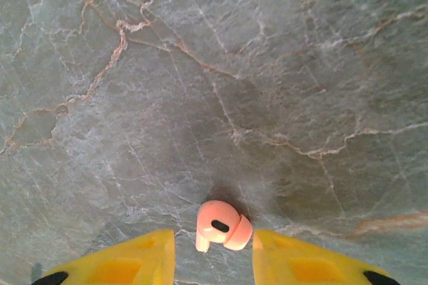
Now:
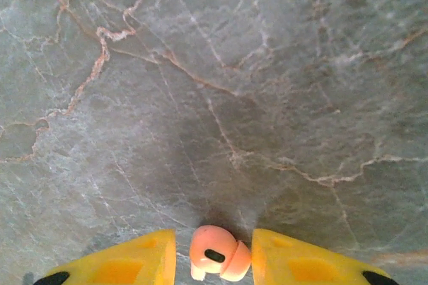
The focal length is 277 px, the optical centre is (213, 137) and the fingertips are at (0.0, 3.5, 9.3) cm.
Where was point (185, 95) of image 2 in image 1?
[193, 79]
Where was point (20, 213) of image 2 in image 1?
[35, 198]
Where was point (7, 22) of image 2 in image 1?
[36, 16]
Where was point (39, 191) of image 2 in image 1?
[56, 174]
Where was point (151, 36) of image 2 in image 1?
[164, 27]
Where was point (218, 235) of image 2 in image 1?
[222, 208]
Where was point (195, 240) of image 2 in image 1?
[201, 213]
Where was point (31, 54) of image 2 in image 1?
[56, 45]
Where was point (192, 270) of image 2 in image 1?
[197, 242]
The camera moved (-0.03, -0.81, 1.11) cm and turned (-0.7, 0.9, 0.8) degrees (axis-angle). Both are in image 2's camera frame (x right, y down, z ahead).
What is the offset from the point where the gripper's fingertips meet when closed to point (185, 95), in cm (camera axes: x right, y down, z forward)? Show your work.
Match in image 1: (193, 79)
Lens distortion: small
Corrected for the turn = (193, 79) rotated by (0.7, -0.9, -0.8) degrees = (188, 76)
Parallax in y = 76 − 95 = -19 px
Pixels from centre = 76 − 137 = -61 px
Depth = (focal length × move down − pixels from centre × move ahead) ÷ parallax = (277 × (-0.81) − (-61) × 1.11) ÷ (-19) = (-224.37 − (-67.71)) ÷ (-19) = -156.66 ÷ (-19) = 8.2 cm
Right of the camera = (x − centre x) × depth ÷ focal length = (185 − 213) × 8.2 ÷ 277 = -0.8 cm
Down from the camera = (y − centre y) × depth ÷ focal length = (95 − 137) × 8.2 ÷ 277 = -1.2 cm
Offset = (right, down, depth) − fingertips = (-0.8, -1.2, 8.2) − (0.0, 3.5, 9.3) = (-0.8, -4.7, -1.1) cm
Between the fingers? no
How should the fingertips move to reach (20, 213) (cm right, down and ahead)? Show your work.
Match in image 1: (35, 198)
Lens distortion: small, but the point shifts too little to triangulate reliably
Estimated depth ≈ 17.5 cm
Right of the camera = (x − centre x) × depth ÷ focal length = (20 − 213) × 17.5 ÷ 277 = -12.2 cm
Down from the camera = (y − centre y) × depth ÷ focal length = (213 − 137) × 17.5 ÷ 277 = 4.8 cm
Offset = (right, down, depth) − fingertips = (-12.2, 4.8, 17.5) − (0.0, 3.5, 9.3) = (-12.2, 1.3, 8.2) cm
Between the fingers? no
